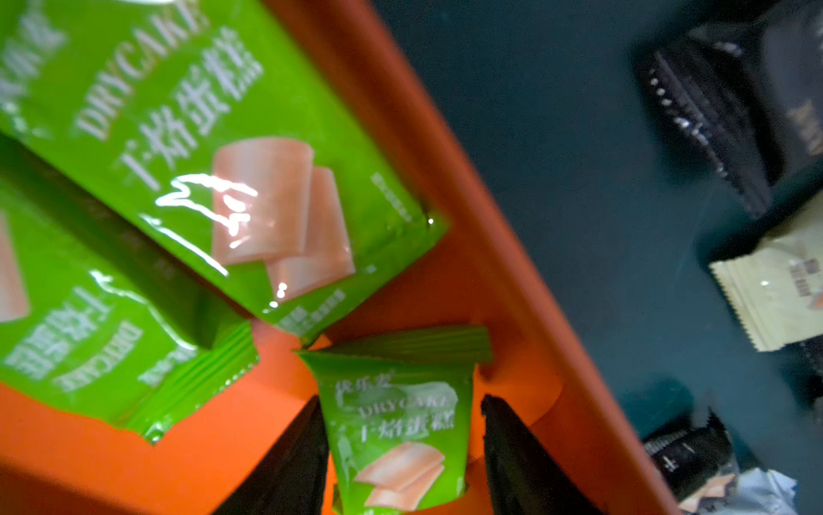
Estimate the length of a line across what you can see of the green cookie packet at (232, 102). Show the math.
Real size ≈ 4.2 cm
Edges: (141, 229), (285, 31)
Size in pixels = sqrt((285 - 141)^2 + (229 - 31)^2) = 245 px
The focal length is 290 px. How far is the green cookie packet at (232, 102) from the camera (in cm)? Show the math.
Distance from the camera = focal length * real size / size in pixels = 290 * 4.2 / 245 = 5.0 cm
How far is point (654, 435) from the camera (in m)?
0.13
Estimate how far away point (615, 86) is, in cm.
7.0
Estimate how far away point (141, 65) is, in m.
0.04
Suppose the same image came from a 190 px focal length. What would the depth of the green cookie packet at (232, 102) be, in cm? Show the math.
Distance from the camera = focal length * real size / size in pixels = 190 * 4.2 / 245 = 3.3 cm
